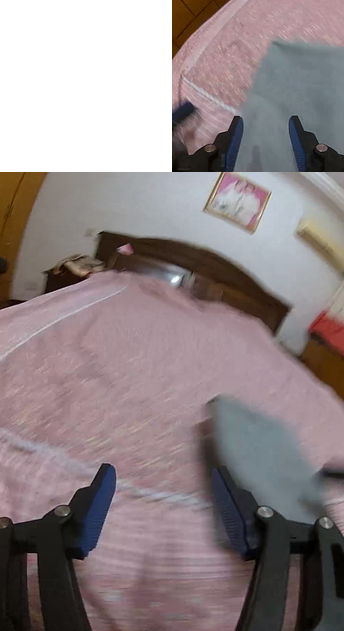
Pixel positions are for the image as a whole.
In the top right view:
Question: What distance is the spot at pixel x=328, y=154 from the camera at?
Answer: 7.1 cm

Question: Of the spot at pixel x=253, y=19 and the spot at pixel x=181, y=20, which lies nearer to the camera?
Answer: the spot at pixel x=253, y=19

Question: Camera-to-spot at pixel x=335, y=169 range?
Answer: 6.0 cm

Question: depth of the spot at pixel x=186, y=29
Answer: 186.3 cm

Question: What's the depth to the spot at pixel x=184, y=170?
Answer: 6.7 cm

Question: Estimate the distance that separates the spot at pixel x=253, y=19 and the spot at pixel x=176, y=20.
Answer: 188.3 cm

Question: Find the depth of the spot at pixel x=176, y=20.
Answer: 170.3 cm

